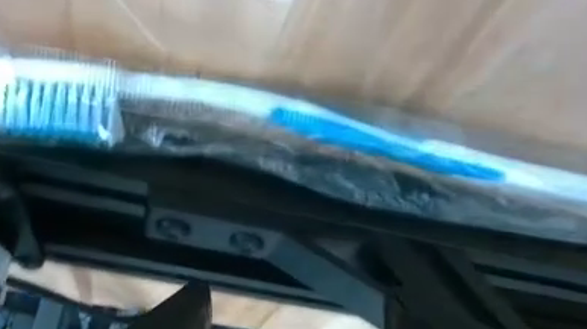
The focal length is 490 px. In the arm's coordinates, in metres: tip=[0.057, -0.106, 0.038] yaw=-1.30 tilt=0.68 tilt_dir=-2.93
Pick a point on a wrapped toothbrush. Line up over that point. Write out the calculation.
Wrapped toothbrush: pixel (295, 132)
Spot straight below the gripper: (299, 199)
Gap right in the image ≈ -0.002 m
Gap up in the image ≈ 0.015 m
Image right, in the arm's axes = (cos(yaw), sin(yaw)) = (cos(-1.30), sin(-1.30)) = (0.267, -0.964)
Image up, in the arm's axes = (-sin(yaw), cos(yaw)) = (0.964, 0.267)
Move = gap right * image right + gap up * image up = -0.002 * (0.267, -0.964) + 0.015 * (0.964, 0.267) = (0.014, 0.006) m
New position = tip + move = (0.057, -0.106) + (0.014, 0.006) = (0.071, -0.100) m
Length of the move = sqrt(0.014^2 + 0.006^2) = 0.015 m
Lined up to begin with (within 0.02 m)? 0.015 < 0.02, so yes
